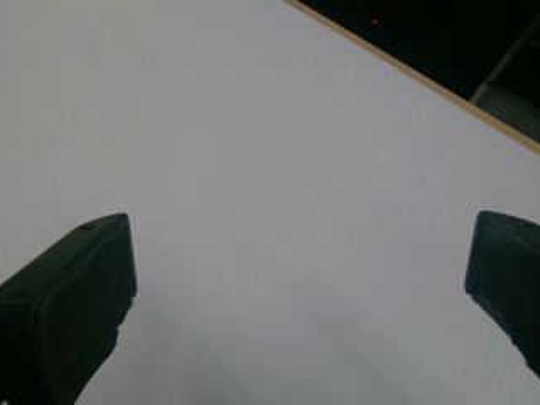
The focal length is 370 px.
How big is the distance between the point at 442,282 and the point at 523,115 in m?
1.589

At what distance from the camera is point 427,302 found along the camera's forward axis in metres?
0.197

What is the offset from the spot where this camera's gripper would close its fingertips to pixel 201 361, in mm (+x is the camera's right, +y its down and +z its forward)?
(-35, 55, 29)

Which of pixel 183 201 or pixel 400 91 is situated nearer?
pixel 183 201

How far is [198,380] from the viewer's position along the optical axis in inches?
5.38

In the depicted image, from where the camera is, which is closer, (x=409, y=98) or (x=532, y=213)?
(x=532, y=213)

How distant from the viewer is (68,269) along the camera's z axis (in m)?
0.065

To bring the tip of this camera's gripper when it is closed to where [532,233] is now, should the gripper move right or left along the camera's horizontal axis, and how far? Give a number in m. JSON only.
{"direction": "right", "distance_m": 0.046}

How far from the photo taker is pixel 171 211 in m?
0.189

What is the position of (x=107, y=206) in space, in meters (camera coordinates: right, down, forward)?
(-0.080, 0.002, 0.180)

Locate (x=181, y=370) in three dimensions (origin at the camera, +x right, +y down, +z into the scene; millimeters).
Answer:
(-33, 63, 137)

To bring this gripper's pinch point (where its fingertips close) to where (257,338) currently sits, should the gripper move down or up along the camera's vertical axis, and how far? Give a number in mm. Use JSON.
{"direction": "down", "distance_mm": 51}

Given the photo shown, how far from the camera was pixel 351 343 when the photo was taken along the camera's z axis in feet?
0.545

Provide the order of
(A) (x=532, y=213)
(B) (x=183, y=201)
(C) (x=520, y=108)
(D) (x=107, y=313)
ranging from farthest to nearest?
(C) (x=520, y=108) → (A) (x=532, y=213) → (B) (x=183, y=201) → (D) (x=107, y=313)

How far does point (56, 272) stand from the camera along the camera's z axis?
6.3 cm

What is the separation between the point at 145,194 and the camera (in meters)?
0.192

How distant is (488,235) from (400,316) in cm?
11.4

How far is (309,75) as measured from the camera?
0.357 m

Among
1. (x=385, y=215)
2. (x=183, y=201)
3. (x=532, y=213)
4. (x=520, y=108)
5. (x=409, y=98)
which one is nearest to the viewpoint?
(x=183, y=201)

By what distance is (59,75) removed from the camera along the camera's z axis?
242 millimetres

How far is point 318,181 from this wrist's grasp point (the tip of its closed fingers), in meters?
0.134

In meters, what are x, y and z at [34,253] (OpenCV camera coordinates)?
(-0.098, 0.021, 0.151)

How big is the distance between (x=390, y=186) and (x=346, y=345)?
0.135 meters

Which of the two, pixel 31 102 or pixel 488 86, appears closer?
pixel 31 102

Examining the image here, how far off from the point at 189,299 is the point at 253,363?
3.8cm

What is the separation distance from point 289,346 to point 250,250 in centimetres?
5.1

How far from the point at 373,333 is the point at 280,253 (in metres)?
0.059
